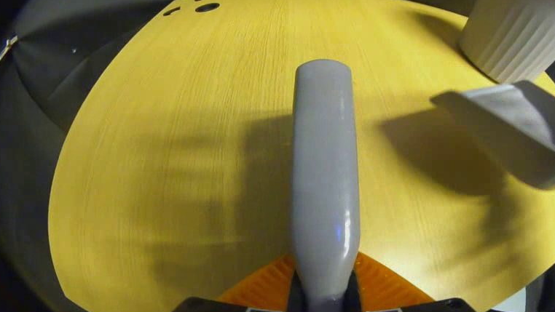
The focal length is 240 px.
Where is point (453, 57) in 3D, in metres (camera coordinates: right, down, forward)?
(0.305, -0.205, 0.293)

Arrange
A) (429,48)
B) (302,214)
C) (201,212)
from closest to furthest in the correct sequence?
(302,214), (201,212), (429,48)

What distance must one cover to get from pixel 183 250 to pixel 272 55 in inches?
10.73

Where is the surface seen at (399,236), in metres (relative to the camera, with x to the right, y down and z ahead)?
(0.095, 0.077, 0.160)

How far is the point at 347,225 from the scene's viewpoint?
0.097m

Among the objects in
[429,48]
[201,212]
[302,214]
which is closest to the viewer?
[302,214]

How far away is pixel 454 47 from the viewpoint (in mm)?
311

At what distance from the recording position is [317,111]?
0.117m

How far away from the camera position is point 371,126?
0.716ft

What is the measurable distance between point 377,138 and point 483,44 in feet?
1.052

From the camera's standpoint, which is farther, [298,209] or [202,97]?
[202,97]

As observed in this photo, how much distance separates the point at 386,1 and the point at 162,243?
68.4 centimetres

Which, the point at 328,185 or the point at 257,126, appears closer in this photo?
the point at 328,185

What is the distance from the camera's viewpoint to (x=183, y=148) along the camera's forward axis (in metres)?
0.215

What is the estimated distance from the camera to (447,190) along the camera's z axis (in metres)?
0.175

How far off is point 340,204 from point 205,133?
0.166m

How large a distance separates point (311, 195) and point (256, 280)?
5.8cm

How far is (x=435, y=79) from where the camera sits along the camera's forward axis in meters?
0.257

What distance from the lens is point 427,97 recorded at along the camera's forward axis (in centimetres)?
23.8

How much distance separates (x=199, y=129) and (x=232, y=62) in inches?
4.76

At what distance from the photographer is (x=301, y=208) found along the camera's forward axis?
0.336ft

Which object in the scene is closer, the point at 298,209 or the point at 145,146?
the point at 298,209

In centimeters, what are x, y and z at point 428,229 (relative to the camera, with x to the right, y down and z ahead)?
(12.5, 7.4, 15.9)
